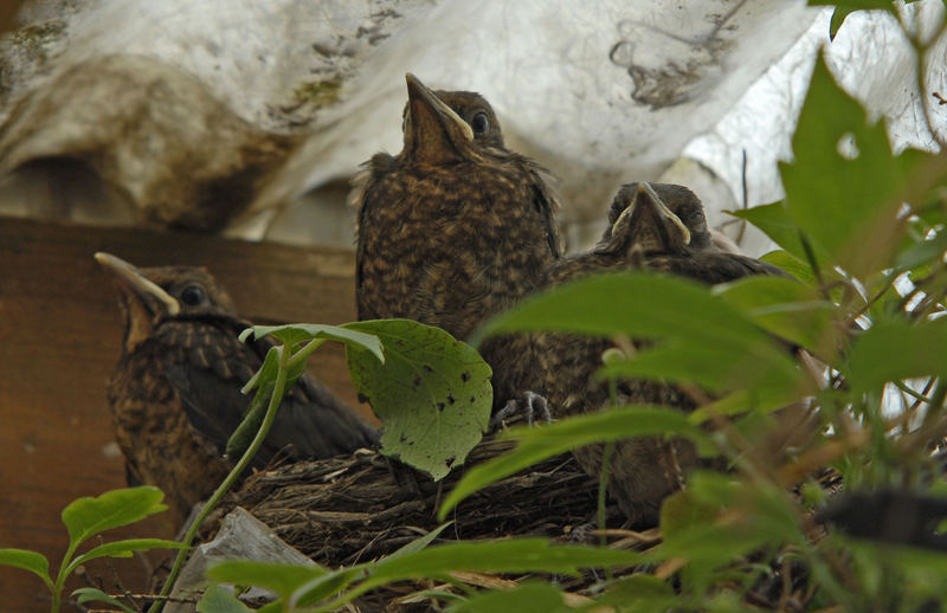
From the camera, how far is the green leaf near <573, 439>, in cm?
52.0 cm
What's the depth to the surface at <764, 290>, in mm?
541 mm
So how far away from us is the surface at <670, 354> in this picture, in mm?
510 mm
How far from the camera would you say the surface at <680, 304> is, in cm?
50.7 cm
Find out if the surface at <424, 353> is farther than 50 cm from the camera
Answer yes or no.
yes
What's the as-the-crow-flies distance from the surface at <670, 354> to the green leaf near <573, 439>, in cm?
4.1 cm
